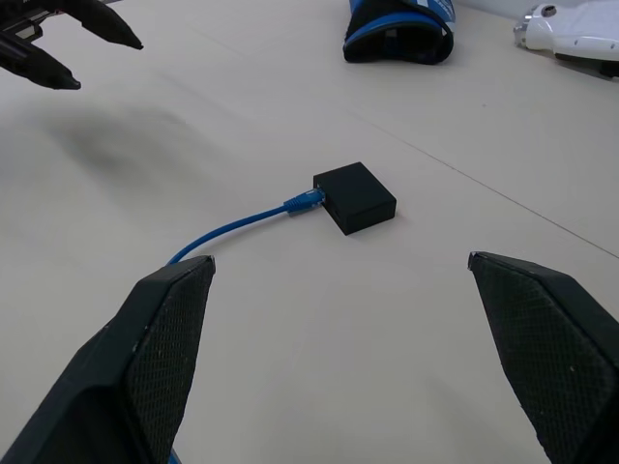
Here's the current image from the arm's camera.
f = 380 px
Q1. Which is farther from the spot the photo was taken from, the spot at (349, 161) or the spot at (563, 391)?
A1. the spot at (349, 161)

Q2. Let me check the distance from the spot at (349, 161) to the spot at (122, 170).
A2. 7.8 in

Q3. Which sits in front relative to the camera, the spot at (446, 170) or the spot at (562, 227)?
A3. the spot at (562, 227)

Q4. depth of the spot at (213, 180) relative to the spot at (564, 374), how much more
A4. 10.1 in

Q5. Estimate how far the spot at (564, 374) lies from the spot at (562, 227) in the physical scene.
A5. 10.4 in

Q6. How far is the spot at (122, 170) from me, looking through this camera?
A6. 13.0 in

Q7. Could you tell me how far apart the spot at (446, 170) and the spot at (213, 180) really are?
A7. 7.9 in

